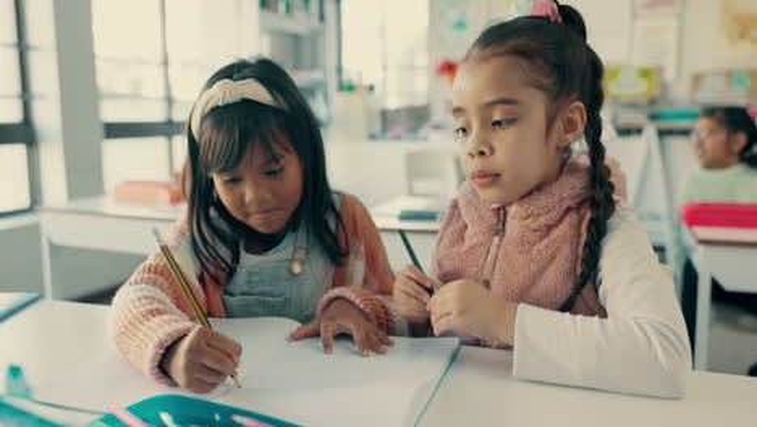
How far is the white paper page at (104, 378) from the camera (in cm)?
60.8
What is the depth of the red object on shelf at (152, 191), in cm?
203.9
